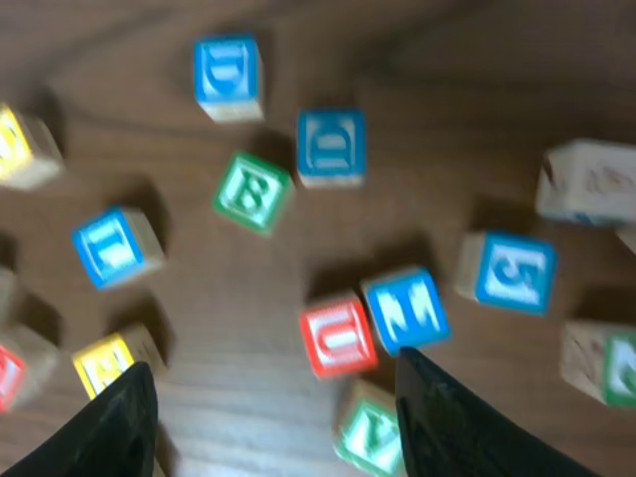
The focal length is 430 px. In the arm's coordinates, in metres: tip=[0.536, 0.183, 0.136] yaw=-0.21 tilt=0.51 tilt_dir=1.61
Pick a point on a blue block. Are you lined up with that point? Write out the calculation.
Blue block: pixel (402, 296)
Spot straight below the gripper: (298, 319)
Offset right in the image: about 0.049 m
Offset up in the image: about 0.016 m
Image right, in the arm's axes = (cos(yaw), sin(yaw)) = (cos(-0.21), sin(-0.21)) = (0.978, -0.208)
Image up, in the arm's axes = (-sin(yaw), cos(yaw)) = (0.208, 0.978)
Move = offset right * image right + offset up * image up = 0.049 * (0.978, -0.208) + 0.016 * (0.208, 0.978) = (0.051, 0.005) m
Target = tip + move = (0.536, 0.183) + (0.051, 0.005) = (0.587, 0.188) m
Length of the move = sqrt(0.051^2 + 0.005^2) = 0.051 m
Lined up (within 0.02 m)? 0.051 >= 0.02, so no
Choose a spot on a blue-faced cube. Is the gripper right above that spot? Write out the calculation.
Blue-faced cube: pixel (228, 61)
Spot straight below the gripper: (298, 319)
Offset right in the image: about -0.032 m
Offset up in the image: about 0.127 m
Image right, in the arm's axes = (cos(yaw), sin(yaw)) = (cos(-0.21), sin(-0.21)) = (0.978, -0.208)
Image up, in the arm's axes = (-sin(yaw), cos(yaw)) = (0.208, 0.978)
Move = offset right * image right + offset up * image up = -0.032 * (0.978, -0.208) + 0.127 * (0.208, 0.978) = (-0.005, 0.131) m
Target = tip + move = (0.536, 0.183) + (-0.005, 0.131) = (0.531, 0.314) m
Length of the move = sqrt((-0.005)^2 + 0.131^2) = 0.131 m
Lined up (within 0.02 m)? 0.131 >= 0.02, so no
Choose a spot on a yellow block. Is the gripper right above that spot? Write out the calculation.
Yellow block: pixel (104, 359)
Spot straight below the gripper: (298, 319)
Offset right in the image: about -0.095 m
Offset up in the image: about -0.019 m
Image right, in the arm's axes = (cos(yaw), sin(yaw)) = (cos(-0.21), sin(-0.21)) = (0.978, -0.208)
Image up, in the arm's axes = (-sin(yaw), cos(yaw)) = (0.208, 0.978)
Move = offset right * image right + offset up * image up = -0.095 * (0.978, -0.208) + (-0.019) * (0.208, 0.978) = (-0.097, 0.001) m
Target = tip + move = (0.536, 0.183) + (-0.097, 0.001) = (0.439, 0.184) m
Length of the move = sqrt((-0.097)^2 + 0.001^2) = 0.097 m
Lined up (within 0.02 m)? 0.097 >= 0.02, so no
